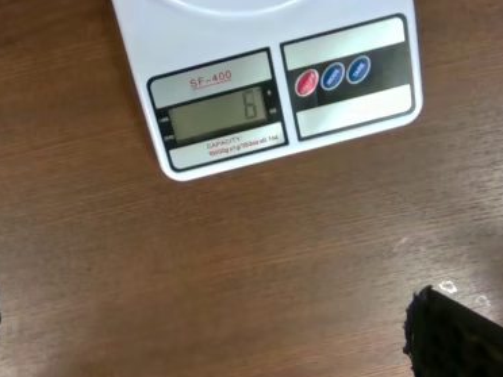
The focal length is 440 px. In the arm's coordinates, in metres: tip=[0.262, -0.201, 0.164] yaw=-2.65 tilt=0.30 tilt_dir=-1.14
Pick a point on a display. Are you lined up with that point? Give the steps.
Display: pixel (234, 108)
Spot straight below the gripper: (203, 171)
Error right in the image ≈ 0.017 m
Error up in the image ≈ 0.036 m
Image right, in the arm's axes = (cos(yaw), sin(yaw)) = (cos(-2.65), sin(-2.65)) = (-0.882, -0.472)
Image up, in the arm's axes = (-sin(yaw), cos(yaw)) = (0.472, -0.882)
Move = error right * image right + error up * image up = 0.017 * (-0.882, -0.472) + 0.036 * (0.472, -0.882) = (0.002, -0.040) m
New position = tip + move = (0.262, -0.201) + (0.002, -0.040) = (0.264, -0.241) m
Length of the move = sqrt(0.002^2 + (-0.040)^2) = 0.040 m
Lined up (within 0.02 m)? 0.040 >= 0.02, so no
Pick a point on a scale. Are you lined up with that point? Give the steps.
Scale: pixel (273, 53)
Spot straight below the gripper: (203, 171)
Error right in the image ≈ 0.037 m
Error up in the image ≈ 0.067 m
Image right, in the arm's axes = (cos(yaw), sin(yaw)) = (cos(-2.65), sin(-2.65)) = (-0.882, -0.472)
Image up, in the arm's axes = (-sin(yaw), cos(yaw)) = (0.472, -0.882)
Move = error right * image right + error up * image up = 0.037 * (-0.882, -0.472) + 0.067 * (0.472, -0.882) = (-0.001, -0.077) m
New position = tip + move = (0.262, -0.201) + (-0.001, -0.077) = (0.261, -0.278) m
Length of the move = sqrt((-0.001)^2 + (-0.077)^2) = 0.077 m
Lined up (within 0.02 m)? 0.077 >= 0.02, so no
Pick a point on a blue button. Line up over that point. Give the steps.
Blue button: pixel (361, 65)
Spot straight below the gripper: (203, 171)
Error right in the image ≈ 0.086 m
Error up in the image ≈ 0.061 m
Image right, in the arm's axes = (cos(yaw), sin(yaw)) = (cos(-2.65), sin(-2.65)) = (-0.882, -0.472)
Image up, in the arm's axes = (-sin(yaw), cos(yaw)) = (0.472, -0.882)
Move = error right * image right + error up * image up = 0.086 * (-0.882, -0.472) + 0.061 * (0.472, -0.882) = (-0.047, -0.094) m
New position = tip + move = (0.262, -0.201) + (-0.047, -0.094) = (0.215, -0.295) m
Length of the move = sqrt((-0.047)^2 + (-0.094)^2) = 0.105 m
Lined up already (within 0.02 m)? 0.105 >= 0.02, so no
